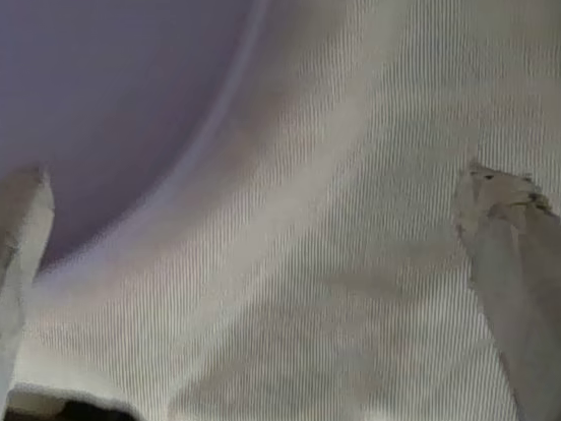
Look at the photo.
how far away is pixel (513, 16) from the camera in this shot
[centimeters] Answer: approximately 13.8 centimeters
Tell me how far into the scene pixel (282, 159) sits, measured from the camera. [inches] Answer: approximately 6.1 inches
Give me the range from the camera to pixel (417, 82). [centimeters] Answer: approximately 14.6 centimeters
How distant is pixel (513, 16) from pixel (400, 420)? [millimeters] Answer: approximately 93 millimeters
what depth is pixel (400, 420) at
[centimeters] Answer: approximately 16.0 centimeters
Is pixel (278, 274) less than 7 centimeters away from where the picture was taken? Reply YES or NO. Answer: NO
